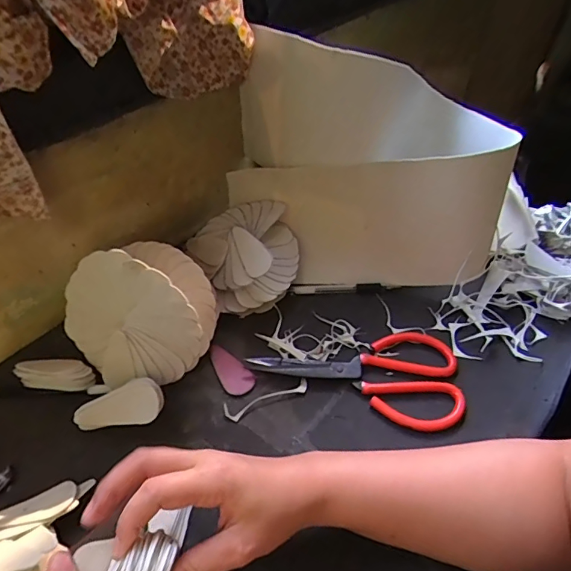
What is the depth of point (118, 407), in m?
0.387
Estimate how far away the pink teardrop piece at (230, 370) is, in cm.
45.7
